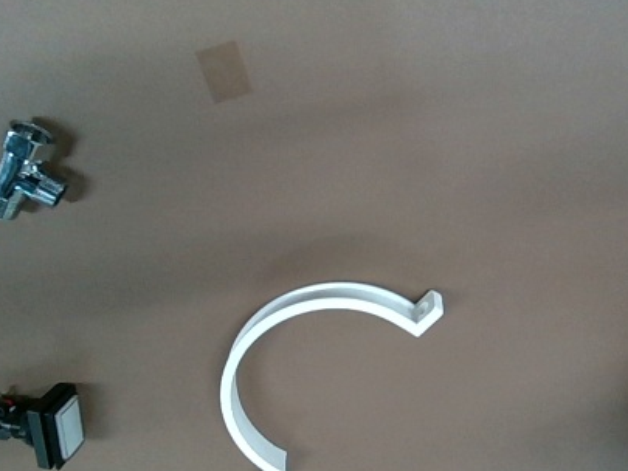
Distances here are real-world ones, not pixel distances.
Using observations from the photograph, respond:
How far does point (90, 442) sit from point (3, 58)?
268mm

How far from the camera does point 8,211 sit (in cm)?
37.2

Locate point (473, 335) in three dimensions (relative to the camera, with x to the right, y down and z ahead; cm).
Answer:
(11.3, 7.1, 41.2)

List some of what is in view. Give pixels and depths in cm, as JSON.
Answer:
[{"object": "chrome valve", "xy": [24, 171], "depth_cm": 36.3}, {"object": "black switch", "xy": [42, 426], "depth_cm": 41.0}]

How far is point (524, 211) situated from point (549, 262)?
4.2 cm

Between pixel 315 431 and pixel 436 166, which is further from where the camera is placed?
pixel 315 431

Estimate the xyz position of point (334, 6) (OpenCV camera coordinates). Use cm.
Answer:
(1.2, -12.6, 34.0)

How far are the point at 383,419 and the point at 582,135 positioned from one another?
0.799ft

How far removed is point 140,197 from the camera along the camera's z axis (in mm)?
383

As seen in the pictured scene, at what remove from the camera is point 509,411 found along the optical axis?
0.435 m

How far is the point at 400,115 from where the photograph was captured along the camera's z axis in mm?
360

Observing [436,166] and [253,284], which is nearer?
[436,166]

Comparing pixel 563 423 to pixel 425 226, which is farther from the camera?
pixel 563 423

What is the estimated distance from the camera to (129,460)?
458 millimetres

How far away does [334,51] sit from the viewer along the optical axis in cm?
34.9

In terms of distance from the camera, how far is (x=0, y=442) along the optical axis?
45.3 cm

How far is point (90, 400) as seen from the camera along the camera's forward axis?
0.438 m

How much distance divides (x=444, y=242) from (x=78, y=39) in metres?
0.244
